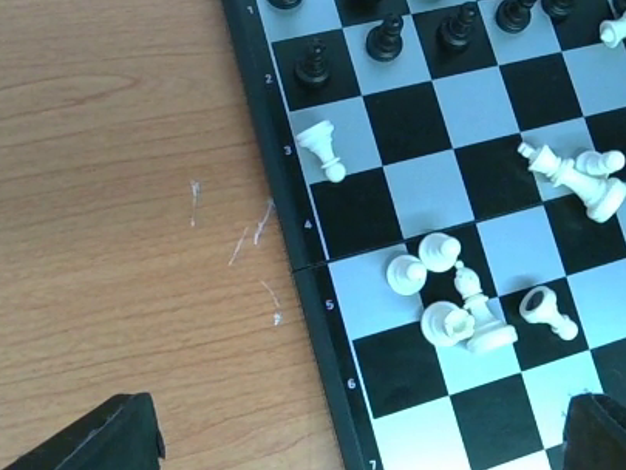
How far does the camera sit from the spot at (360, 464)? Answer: 9.2 inches
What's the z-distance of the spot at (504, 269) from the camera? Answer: 9.7 inches
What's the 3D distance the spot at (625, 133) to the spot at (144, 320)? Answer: 8.8 inches
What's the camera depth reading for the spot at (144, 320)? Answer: 9.9 inches
